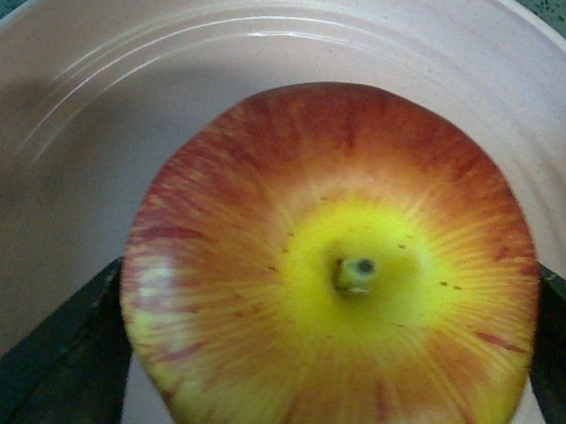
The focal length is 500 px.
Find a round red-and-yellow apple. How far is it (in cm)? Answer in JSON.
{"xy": [329, 270], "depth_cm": 7.2}
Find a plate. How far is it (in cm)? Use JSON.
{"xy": [9, 183], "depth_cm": 12.9}
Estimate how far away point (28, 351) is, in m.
0.070
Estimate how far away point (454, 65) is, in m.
0.141
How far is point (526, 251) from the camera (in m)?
0.077
